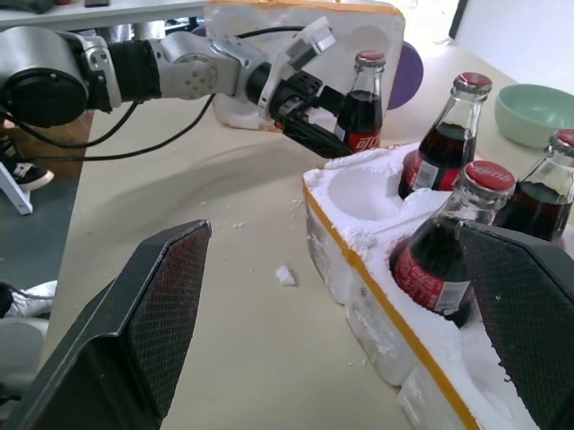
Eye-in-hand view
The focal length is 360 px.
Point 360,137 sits 0.395 m from the camera.
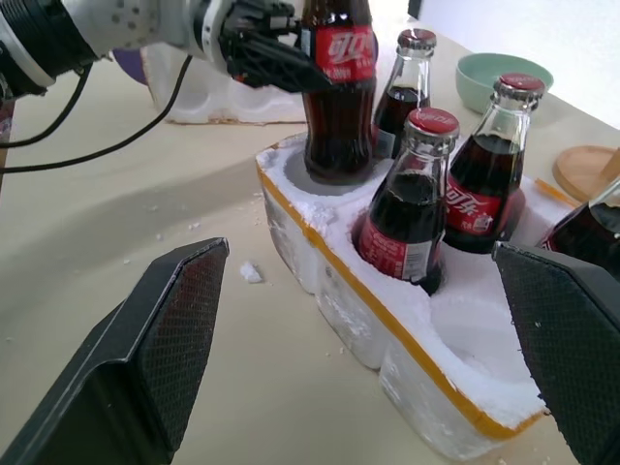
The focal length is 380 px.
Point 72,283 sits 0.344 m from the camera.
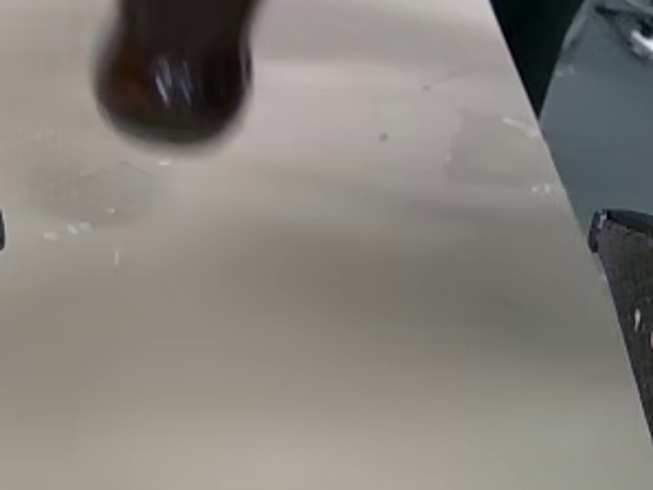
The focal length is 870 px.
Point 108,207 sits 0.355 m from the camera.
